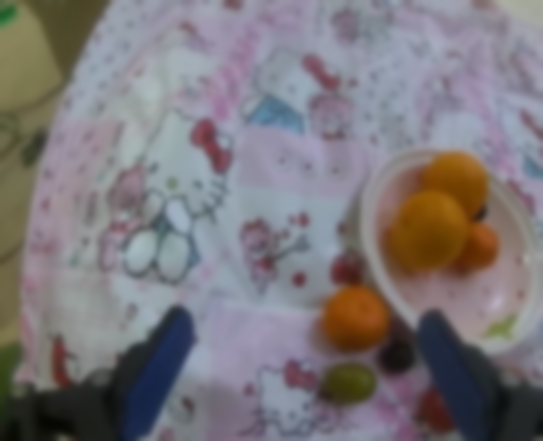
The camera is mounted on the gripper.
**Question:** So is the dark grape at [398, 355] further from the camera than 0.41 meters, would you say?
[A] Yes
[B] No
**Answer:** B

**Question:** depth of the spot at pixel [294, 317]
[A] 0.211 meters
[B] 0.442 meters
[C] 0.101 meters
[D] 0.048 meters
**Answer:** A

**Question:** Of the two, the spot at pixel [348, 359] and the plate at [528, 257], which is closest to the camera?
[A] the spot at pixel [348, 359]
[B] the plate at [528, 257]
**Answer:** A

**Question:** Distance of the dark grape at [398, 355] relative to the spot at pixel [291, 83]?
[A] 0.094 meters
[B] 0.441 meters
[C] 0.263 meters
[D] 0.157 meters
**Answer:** C

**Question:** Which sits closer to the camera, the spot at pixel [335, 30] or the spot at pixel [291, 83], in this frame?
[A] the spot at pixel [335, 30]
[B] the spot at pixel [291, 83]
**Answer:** B

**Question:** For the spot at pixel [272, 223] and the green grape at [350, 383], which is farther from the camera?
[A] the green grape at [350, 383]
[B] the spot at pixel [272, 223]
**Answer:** B

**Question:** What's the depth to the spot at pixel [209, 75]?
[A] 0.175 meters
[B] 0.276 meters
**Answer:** B

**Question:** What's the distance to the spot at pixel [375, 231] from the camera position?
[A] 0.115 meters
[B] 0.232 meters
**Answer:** B

